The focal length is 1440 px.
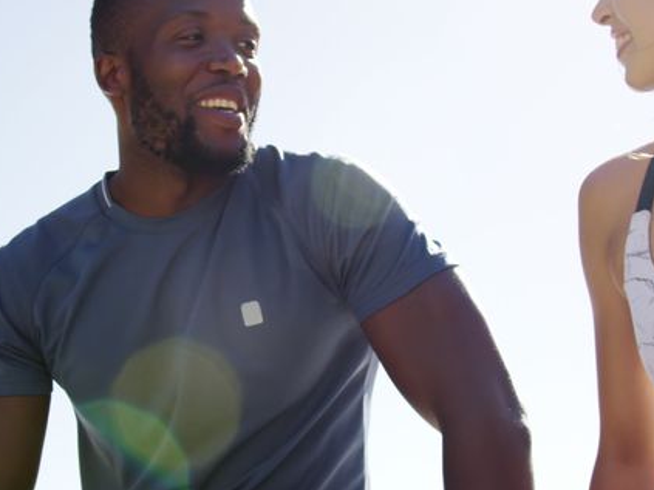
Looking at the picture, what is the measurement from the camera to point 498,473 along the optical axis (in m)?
3.25

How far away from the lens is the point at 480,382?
3372 millimetres

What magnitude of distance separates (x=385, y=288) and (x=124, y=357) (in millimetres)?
735

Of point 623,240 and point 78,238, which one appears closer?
point 623,240

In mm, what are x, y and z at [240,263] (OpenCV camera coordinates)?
(-224, 48, 3706)

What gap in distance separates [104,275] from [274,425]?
0.66m

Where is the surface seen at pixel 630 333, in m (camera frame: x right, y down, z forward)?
(0.64, 0.19, 3.08)

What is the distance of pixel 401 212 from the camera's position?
369 centimetres

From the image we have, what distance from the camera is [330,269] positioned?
3.64 meters

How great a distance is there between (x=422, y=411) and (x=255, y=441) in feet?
1.42

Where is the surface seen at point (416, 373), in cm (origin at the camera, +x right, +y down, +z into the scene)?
(21, 31, 344)

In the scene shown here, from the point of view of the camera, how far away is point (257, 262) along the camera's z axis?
370 centimetres

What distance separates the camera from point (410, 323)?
348 centimetres

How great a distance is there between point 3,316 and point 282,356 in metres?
0.86

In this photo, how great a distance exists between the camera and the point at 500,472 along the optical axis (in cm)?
325

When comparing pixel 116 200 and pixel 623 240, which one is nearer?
pixel 623 240

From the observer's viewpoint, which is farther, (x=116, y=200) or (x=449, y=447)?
(x=116, y=200)

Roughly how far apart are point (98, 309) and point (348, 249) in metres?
0.71

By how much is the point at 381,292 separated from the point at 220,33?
1009 millimetres

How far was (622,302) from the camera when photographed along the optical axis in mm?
3077

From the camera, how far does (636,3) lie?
9.41 ft
